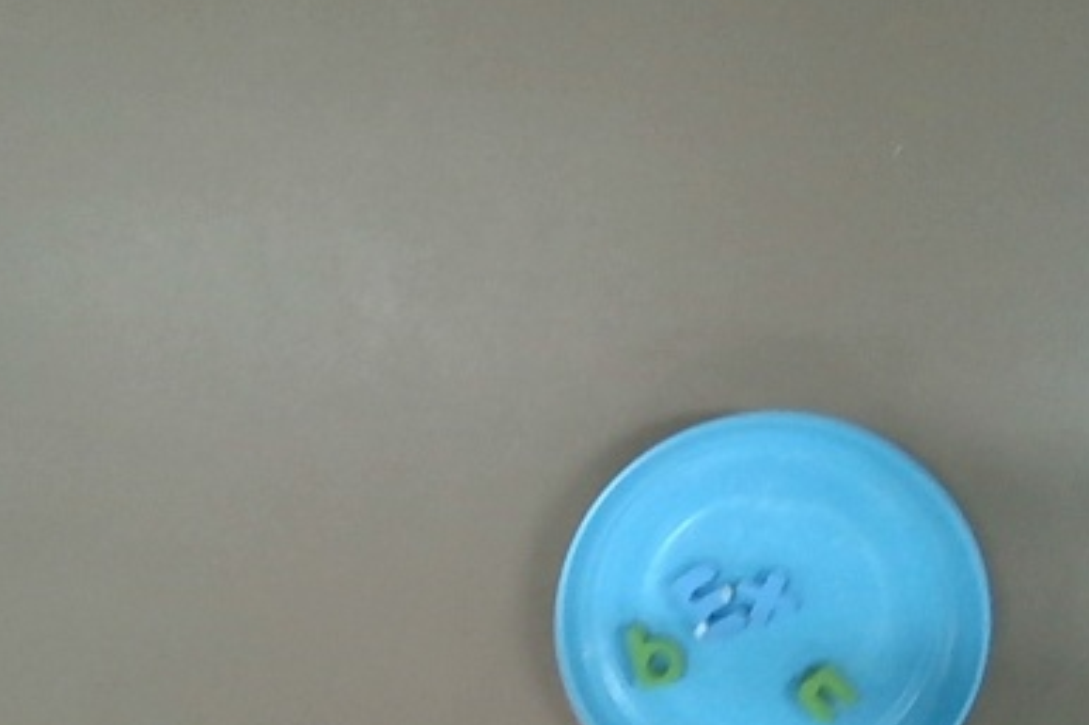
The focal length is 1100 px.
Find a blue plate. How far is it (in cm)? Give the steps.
Pixel: (771, 602)
Endpoints: (557, 622), (988, 622)
Size in the image = 988 - 557 = 431 px
Actual size ≈ 19.9 cm
Distance from the camera = focal length · actual size / size in the image = 1100 · 19.9 / 431 = 50.8 cm
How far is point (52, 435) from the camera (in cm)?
57.7
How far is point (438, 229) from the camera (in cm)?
53.8
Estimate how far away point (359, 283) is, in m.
0.55
